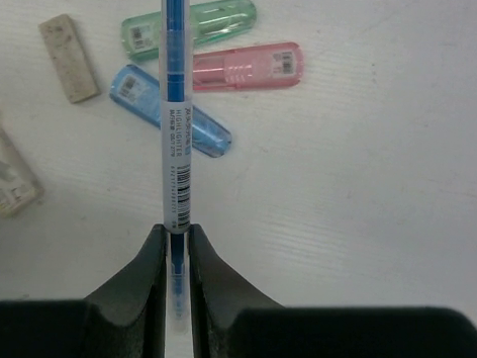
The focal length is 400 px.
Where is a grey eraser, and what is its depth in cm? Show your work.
Position in the image: (61, 41)
Edges: (53, 18), (84, 99)
Span in the image = sqrt((84 - 53)**2 + (99 - 18)**2) = 87 px
Real span ~ 5.5 cm
Distance from the camera = focal length * real span / span in the image = 400 * 5.5 / 87 = 25.3 cm
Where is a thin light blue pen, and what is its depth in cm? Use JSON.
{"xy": [176, 52], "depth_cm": 11.5}
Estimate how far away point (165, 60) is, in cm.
11.7
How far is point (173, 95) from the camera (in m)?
0.120
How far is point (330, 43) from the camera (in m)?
0.253
